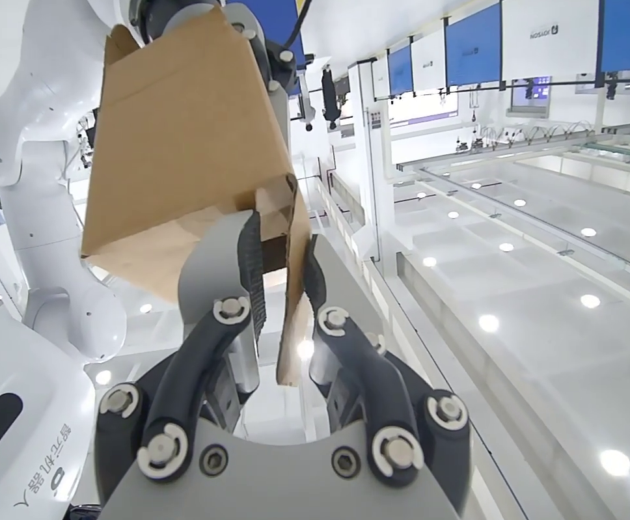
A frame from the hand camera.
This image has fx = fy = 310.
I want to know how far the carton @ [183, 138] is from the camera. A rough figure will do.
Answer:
0.1 m.
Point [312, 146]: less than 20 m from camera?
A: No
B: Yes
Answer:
B
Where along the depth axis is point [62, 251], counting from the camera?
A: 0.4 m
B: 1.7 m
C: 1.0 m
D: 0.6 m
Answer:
A
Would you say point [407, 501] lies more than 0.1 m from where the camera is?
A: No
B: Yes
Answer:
A
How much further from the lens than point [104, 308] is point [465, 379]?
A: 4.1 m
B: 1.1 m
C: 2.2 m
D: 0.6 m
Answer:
A
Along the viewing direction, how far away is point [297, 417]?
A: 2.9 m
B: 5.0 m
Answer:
B
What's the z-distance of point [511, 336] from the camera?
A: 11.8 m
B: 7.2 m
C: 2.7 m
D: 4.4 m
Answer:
D
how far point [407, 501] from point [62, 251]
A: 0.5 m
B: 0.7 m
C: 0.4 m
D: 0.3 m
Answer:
A
